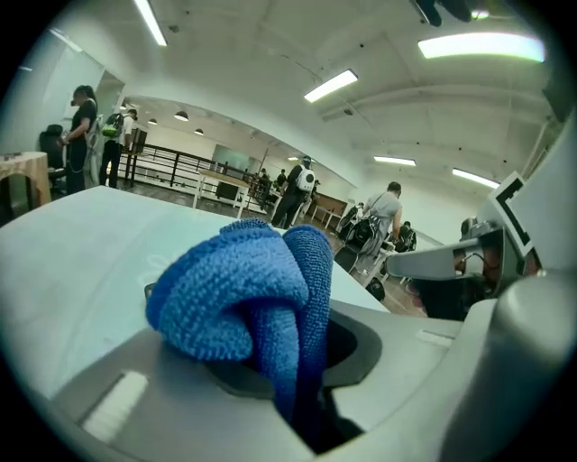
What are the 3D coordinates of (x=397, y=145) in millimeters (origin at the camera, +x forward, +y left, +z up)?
(2927, -3120, 2388)

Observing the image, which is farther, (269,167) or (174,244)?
(269,167)

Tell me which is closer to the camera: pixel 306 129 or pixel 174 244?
pixel 174 244

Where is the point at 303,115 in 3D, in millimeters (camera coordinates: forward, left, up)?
(3237, -433, 3276)

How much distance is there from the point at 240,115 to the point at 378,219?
3.73 meters

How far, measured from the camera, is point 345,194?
550.9cm

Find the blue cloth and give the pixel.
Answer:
(248, 299)

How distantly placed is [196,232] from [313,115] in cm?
459.5

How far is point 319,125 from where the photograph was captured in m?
3.55

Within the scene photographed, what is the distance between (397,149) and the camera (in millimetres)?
3065

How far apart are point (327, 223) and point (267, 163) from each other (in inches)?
139.91

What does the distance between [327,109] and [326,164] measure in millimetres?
1717

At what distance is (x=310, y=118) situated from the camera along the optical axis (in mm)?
3355

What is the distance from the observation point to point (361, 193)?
5.14 m

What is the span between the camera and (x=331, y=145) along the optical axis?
399.2 centimetres

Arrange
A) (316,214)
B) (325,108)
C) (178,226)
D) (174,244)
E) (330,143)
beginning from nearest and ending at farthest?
(174,244)
(178,226)
(325,108)
(330,143)
(316,214)

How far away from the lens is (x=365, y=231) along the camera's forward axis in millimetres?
1574

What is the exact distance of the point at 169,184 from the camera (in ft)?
9.30
